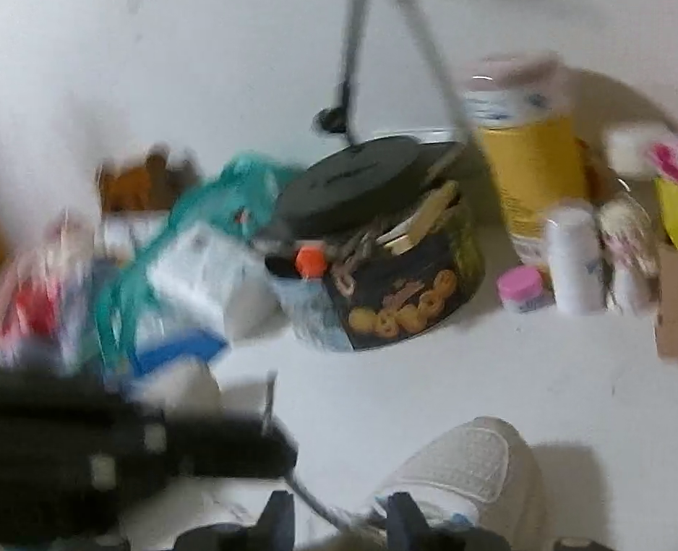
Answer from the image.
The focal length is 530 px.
**Question:** Which one is farther, camera-wise: the spot at pixel <172, 358> or the spot at pixel <399, 253>? Format: JSON
**Answer:** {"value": "spot at pixel <172, 358>"}

**Question:** Find the depth of the spot at pixel <231, 76>. I need it in millimeters. A rough figure will do. Format: JSON
**Answer:** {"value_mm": 821}

**Question:** Given 5000 millimetres, is the spot at pixel <27, 213> nearer the camera than that? Format: JSON
**Answer:** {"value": true}

**Question:** Looking at this photo, would you say the spot at pixel <638, 40> is nearer to the camera than the spot at pixel <105, 282>? Format: JSON
**Answer:** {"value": true}

**Question:** Camera distance of the spot at pixel <585, 317>, in millimeters? A rough figure will do. Format: JSON
**Answer:** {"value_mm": 463}

**Question:** How far from the spot at pixel <105, 282> is the spot at pixel <231, 76>, in millimeters? A rough figure will do. Format: JSON
**Answer:** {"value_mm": 433}

**Question:** Between the spot at pixel <585, 317> and the spot at pixel <27, 213>, what's the distance, in millimeters? A rough figure will do. Format: JSON
**Answer:** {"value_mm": 2495}

